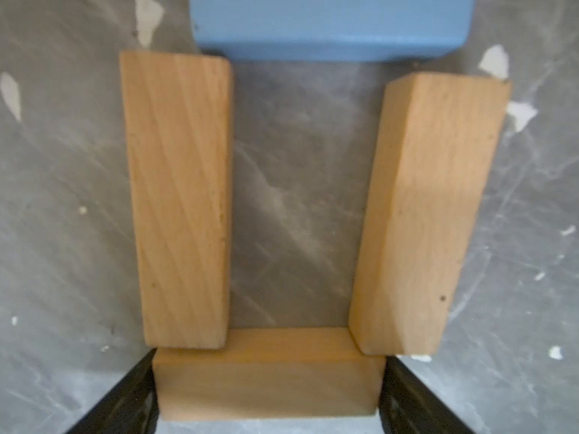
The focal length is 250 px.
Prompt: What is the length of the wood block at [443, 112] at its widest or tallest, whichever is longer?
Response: 0.075 meters

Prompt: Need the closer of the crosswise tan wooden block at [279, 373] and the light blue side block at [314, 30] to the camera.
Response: The light blue side block

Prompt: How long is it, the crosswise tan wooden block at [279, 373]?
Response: 0.073 meters

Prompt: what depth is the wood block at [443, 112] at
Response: 0.062 meters

